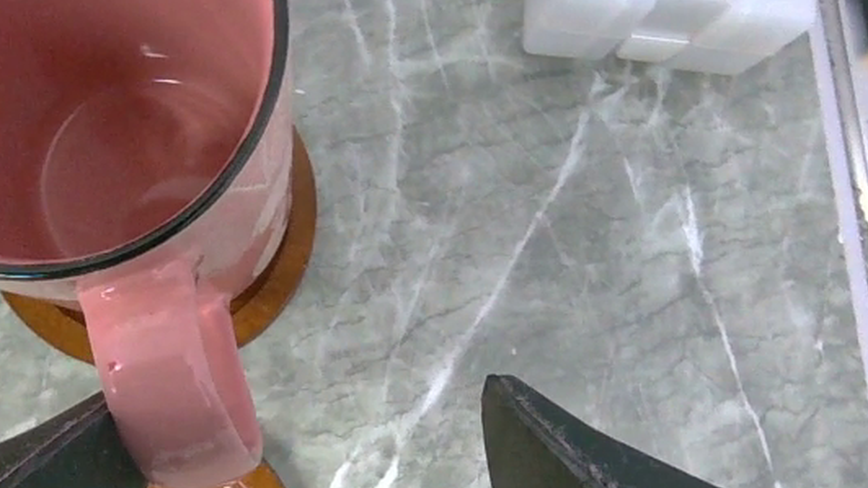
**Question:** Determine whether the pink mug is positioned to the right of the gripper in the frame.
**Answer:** Nope.

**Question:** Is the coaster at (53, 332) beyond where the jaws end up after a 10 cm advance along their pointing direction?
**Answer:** Nope.

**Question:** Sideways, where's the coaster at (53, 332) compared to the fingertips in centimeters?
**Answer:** Left: 9.0 cm.

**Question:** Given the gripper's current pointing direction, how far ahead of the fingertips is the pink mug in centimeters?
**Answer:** Around 7.1 cm.

